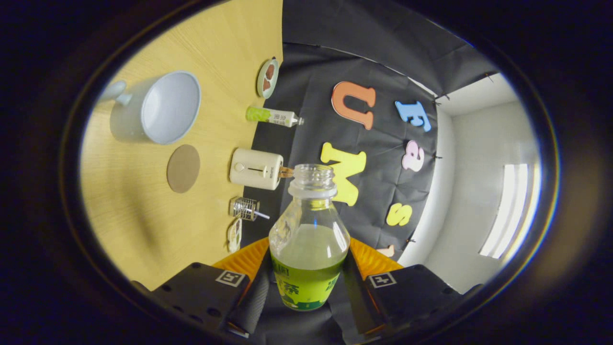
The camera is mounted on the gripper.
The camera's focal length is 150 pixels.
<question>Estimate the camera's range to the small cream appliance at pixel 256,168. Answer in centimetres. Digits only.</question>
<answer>46.7</answer>
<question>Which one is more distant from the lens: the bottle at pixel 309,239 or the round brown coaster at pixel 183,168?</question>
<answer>round brown coaster</answer>
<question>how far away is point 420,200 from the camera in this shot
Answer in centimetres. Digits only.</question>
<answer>97.4</answer>
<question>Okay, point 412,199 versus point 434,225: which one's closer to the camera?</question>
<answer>point 412,199</answer>
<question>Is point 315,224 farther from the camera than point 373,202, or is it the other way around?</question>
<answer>point 373,202</answer>
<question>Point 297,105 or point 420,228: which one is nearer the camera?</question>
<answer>point 297,105</answer>
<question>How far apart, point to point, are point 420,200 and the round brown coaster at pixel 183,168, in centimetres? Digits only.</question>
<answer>137.9</answer>
